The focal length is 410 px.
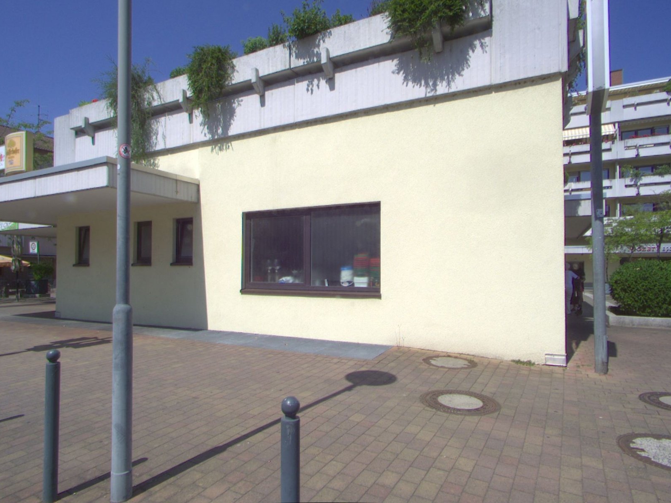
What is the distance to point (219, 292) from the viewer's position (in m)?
8.44

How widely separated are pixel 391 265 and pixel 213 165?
4382 mm

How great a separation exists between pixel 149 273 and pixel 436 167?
22.3ft

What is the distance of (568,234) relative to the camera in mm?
5706

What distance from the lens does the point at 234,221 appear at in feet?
27.3

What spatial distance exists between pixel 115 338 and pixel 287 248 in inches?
199

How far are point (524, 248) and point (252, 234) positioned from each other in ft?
16.3

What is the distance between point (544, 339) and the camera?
5.77 metres

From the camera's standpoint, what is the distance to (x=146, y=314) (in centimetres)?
940

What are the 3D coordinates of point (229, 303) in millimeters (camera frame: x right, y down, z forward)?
(-2165, 1024, 8313)

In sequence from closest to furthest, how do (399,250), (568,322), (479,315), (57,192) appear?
(568,322) < (479,315) < (399,250) < (57,192)

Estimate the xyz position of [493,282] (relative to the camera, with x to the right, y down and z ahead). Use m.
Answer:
(2.32, 0.44, 6.09)

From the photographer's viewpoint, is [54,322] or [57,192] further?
[54,322]

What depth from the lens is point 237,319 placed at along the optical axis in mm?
8202

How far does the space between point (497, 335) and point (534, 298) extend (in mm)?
728

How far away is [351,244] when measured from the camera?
7230mm

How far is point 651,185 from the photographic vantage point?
3129cm

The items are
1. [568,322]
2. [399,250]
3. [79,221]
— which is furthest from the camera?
[79,221]

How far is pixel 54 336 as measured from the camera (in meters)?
7.86

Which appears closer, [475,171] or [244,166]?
[475,171]

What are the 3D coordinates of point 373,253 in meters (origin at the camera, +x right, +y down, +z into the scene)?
(0.66, 0.04, 7.06)

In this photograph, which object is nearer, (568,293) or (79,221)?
(568,293)

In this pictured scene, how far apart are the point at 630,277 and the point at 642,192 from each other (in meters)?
25.1
